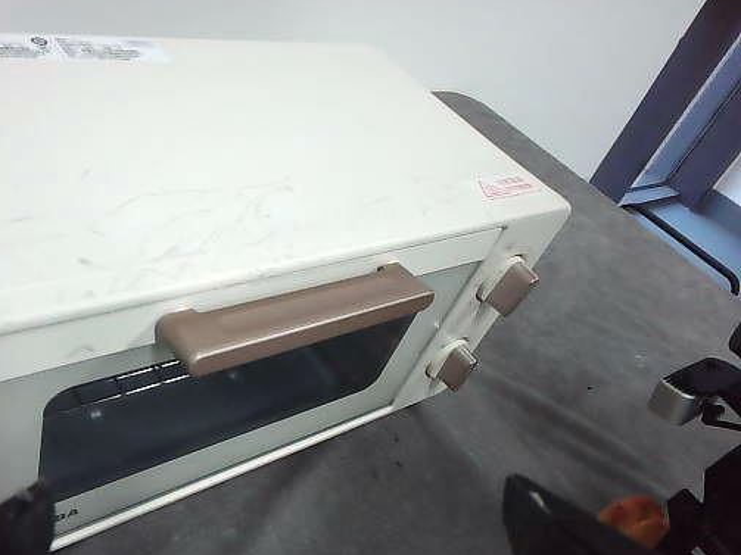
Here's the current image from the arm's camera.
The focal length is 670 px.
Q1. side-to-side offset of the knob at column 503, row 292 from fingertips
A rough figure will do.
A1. 137 mm right or so.

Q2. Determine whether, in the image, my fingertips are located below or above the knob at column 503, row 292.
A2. The fingertips appear below the knob at column 503, row 292 in the image.

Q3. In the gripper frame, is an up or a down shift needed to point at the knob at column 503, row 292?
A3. Move down.

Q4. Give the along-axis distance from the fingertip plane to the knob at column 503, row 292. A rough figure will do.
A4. Something like 294 mm.

